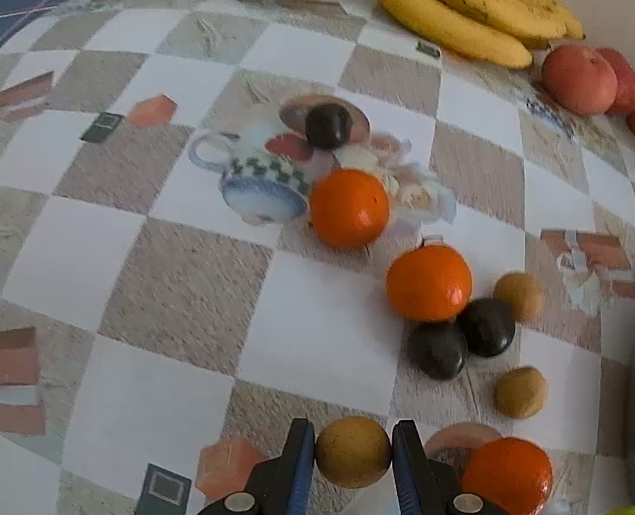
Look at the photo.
the small brown round fruit at [352, 452] distance to camera = 11 centimeters
